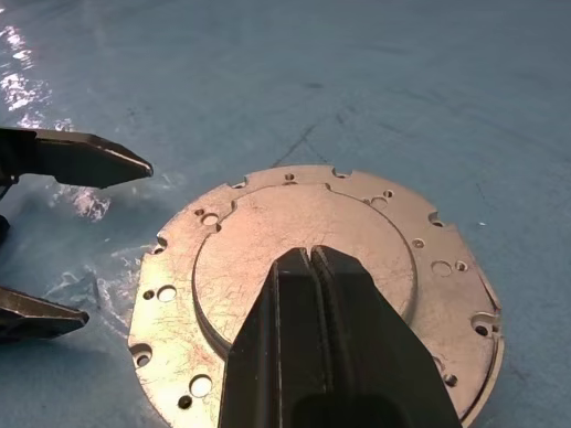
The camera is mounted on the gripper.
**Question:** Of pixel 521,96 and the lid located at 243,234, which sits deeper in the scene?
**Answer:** pixel 521,96

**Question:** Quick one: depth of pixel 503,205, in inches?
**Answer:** 7.2

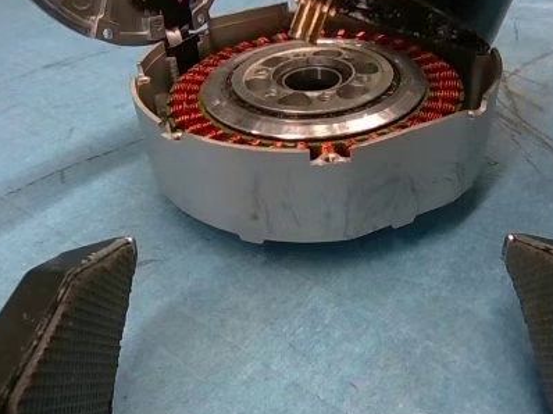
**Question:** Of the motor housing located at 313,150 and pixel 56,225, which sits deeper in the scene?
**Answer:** pixel 56,225

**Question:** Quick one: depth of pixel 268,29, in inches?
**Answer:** 7.0

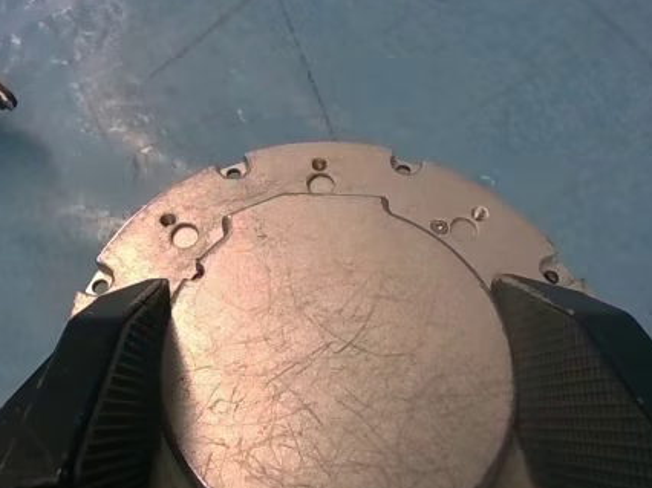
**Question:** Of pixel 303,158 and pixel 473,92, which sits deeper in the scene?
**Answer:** pixel 473,92

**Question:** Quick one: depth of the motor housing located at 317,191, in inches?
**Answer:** 4.5

